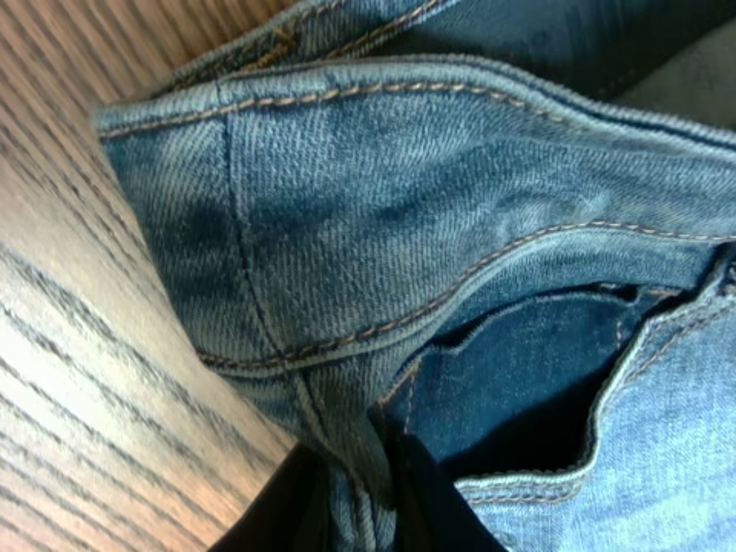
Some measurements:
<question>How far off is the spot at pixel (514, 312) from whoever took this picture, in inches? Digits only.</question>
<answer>4.4</answer>
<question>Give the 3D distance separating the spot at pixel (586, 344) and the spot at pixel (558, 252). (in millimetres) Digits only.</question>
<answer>25</answer>
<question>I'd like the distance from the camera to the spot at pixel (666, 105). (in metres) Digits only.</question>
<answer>0.102</answer>
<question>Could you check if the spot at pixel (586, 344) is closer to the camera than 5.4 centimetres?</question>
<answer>nope</answer>
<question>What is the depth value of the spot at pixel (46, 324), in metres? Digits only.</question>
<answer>0.093</answer>
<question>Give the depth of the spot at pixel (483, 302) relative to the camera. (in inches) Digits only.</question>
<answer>4.2</answer>
